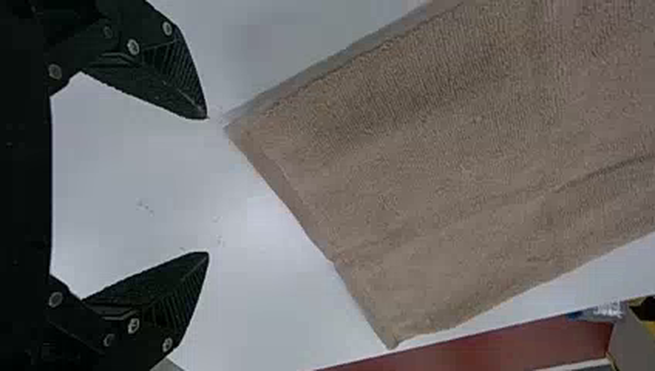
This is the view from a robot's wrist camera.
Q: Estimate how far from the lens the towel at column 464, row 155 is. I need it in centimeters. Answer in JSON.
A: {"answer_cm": 24.2}
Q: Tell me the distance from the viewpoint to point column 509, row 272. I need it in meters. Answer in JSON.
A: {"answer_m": 0.327}
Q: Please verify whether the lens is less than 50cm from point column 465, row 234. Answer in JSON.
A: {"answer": true}
